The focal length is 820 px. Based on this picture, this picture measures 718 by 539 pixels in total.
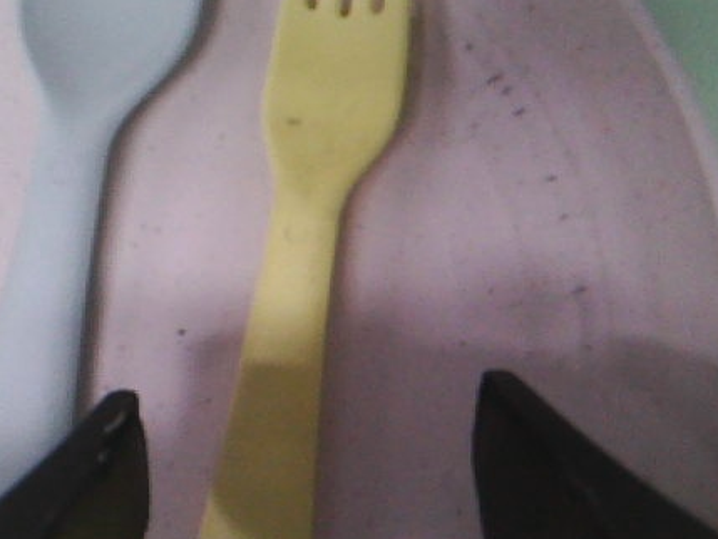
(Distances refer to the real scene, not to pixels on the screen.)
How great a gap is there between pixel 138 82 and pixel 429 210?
57mm

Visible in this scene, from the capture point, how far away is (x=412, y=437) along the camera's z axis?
149 mm

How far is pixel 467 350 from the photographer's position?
151 millimetres

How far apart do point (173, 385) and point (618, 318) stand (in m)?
0.077

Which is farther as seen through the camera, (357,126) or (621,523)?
(357,126)

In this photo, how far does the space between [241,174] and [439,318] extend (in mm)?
44

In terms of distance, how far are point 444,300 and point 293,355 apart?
0.031 metres

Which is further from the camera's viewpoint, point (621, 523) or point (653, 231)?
point (653, 231)

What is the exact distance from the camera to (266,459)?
0.136m

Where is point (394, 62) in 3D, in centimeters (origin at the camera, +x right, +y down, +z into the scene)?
(0.6, -3.6, 14.3)

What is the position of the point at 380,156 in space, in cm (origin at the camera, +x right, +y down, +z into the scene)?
(0.4, -2.1, 15.1)

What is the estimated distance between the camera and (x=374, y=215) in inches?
5.94

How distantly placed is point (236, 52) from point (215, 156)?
20 millimetres

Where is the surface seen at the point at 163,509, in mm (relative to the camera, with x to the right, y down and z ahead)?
(-34, 41, 142)

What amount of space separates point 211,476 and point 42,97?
0.073 meters

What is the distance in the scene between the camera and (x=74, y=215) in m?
0.138

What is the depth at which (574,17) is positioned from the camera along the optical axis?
0.450 ft

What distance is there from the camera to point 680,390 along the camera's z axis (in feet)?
0.443

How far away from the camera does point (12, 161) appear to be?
0.471ft

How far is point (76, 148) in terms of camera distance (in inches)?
5.46
